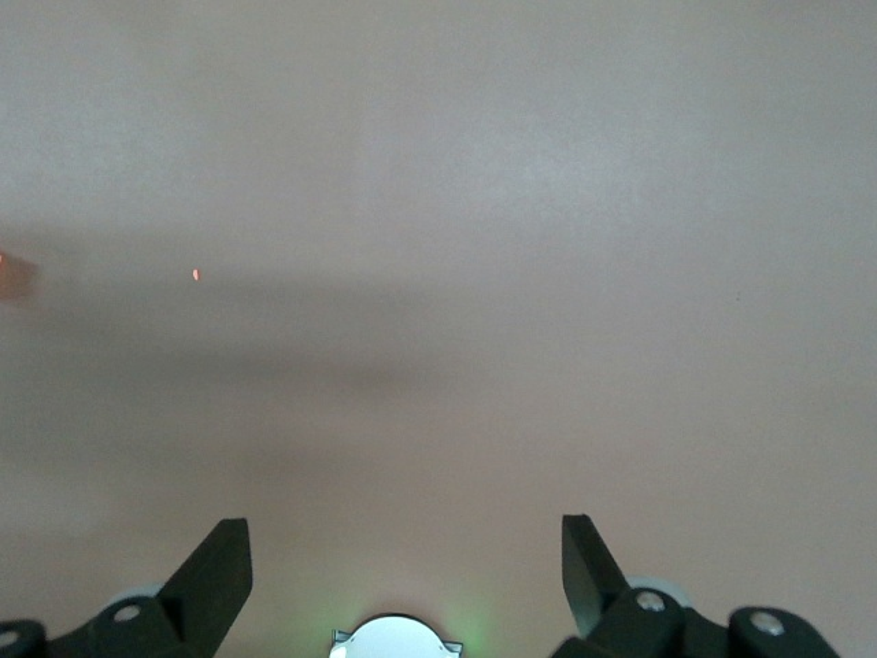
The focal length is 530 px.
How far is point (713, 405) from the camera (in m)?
0.669
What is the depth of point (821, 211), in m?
0.614
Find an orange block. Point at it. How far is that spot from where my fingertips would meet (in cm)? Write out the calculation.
Where the fingertips would meet: at (407, 524), depth ≈ 16.4 cm
Orange block: at (11, 274), depth ≈ 66.5 cm
Ahead = object depth - fingertip depth = 66.5 - 16.4 = 50.1 cm
Right of the fingertips ≈ -53.4 cm
Down from the fingertips ≈ -13.1 cm
Total distance = √(ahead² + right² + down²) = √(50.1² + (-53.4)² + (-13.1)²) = 74.4 cm
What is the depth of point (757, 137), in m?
0.599
